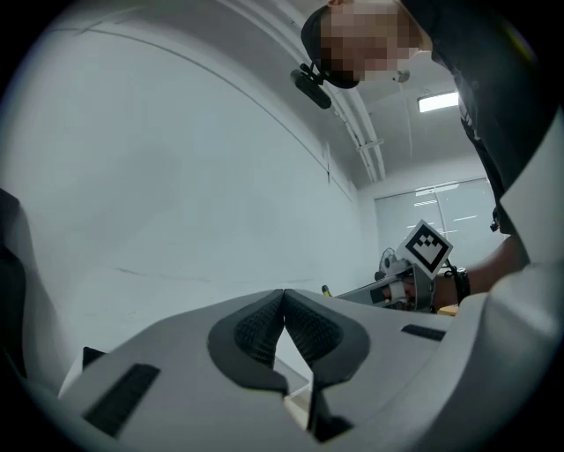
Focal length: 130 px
<question>Next: point column 331, row 132 or point column 277, row 192, which is closer to the camera? Return JSON.</question>
<answer>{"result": "point column 277, row 192"}</answer>
<question>the camera and point column 265, row 257 more than 100 centimeters apart? Return JSON.</question>
<answer>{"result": false}</answer>
<question>What's the camera's distance to point column 300, row 128, in cm? Return JSON.</question>
<answer>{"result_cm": 104.1}</answer>
<question>How much distance separates the camera from point column 256, row 106, in cm? Return JSON.</question>
<answer>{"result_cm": 67.0}</answer>
